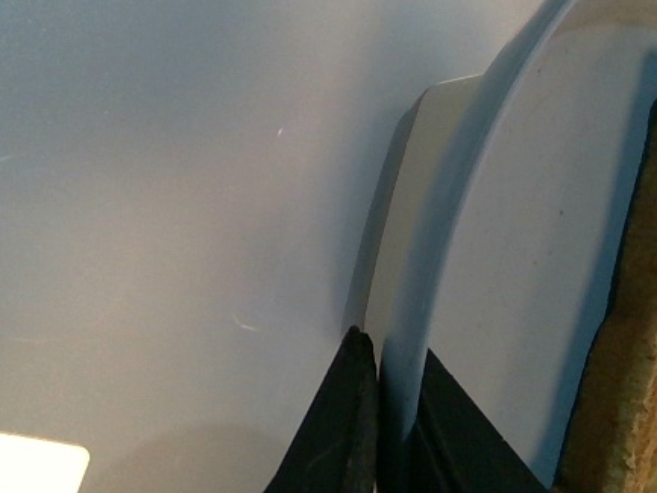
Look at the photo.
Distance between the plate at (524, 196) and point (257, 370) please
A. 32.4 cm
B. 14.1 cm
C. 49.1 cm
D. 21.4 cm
A.
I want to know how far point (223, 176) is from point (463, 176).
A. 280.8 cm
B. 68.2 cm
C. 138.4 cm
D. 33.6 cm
D.
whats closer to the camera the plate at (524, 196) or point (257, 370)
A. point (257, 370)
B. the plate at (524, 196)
B.
